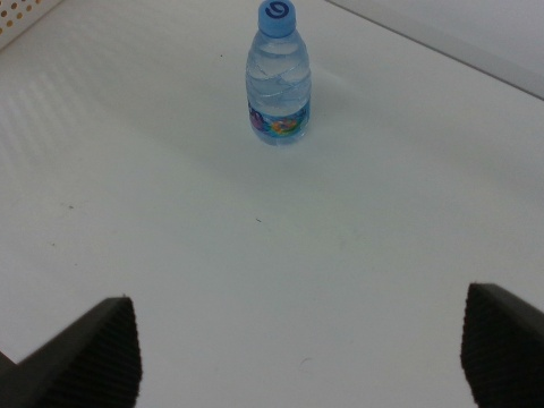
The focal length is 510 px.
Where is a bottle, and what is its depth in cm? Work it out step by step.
Location: (277, 66)
Endpoints: (246, 72), (309, 72)
Size in pixels = 309 − 246 = 63 px
Real size ≈ 6.2 cm
Depth = focal length × real size ÷ size in pixels = 510 × 6.2 ÷ 63 = 50.2 cm
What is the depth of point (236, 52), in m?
0.63
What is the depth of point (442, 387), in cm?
45.4
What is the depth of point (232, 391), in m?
0.45
